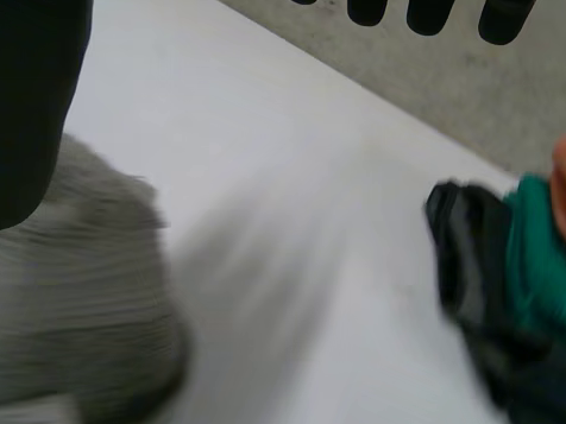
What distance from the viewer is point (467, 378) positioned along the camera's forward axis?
0.312m

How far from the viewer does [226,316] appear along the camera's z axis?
0.262 meters

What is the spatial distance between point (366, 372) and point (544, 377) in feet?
0.317

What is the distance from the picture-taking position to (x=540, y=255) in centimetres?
31.2

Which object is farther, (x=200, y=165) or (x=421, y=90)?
(x=421, y=90)

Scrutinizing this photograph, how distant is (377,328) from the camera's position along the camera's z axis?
309 mm

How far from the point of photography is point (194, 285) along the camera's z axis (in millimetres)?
268

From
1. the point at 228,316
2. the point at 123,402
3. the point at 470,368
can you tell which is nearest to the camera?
the point at 123,402

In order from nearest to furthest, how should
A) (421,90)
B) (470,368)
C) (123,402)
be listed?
(123,402) → (470,368) → (421,90)

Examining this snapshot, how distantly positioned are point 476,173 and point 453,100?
115mm

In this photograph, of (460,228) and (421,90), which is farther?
(421,90)

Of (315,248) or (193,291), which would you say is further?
(315,248)

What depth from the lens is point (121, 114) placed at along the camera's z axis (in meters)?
0.351

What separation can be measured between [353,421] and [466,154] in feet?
1.627

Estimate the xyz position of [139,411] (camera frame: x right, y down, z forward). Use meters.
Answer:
(-0.061, 0.086, 0.205)

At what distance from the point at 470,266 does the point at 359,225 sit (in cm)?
9.1

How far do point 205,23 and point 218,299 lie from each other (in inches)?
16.67

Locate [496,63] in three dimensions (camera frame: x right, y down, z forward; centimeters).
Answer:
(28.2, -19.6, 60.6)

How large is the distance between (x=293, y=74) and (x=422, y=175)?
0.662 feet

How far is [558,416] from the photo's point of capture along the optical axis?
276mm

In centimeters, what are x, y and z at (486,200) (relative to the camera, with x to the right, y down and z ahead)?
(16.5, -1.0, 37.9)

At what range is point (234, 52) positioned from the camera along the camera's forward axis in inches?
21.39

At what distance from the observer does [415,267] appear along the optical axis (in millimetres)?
377
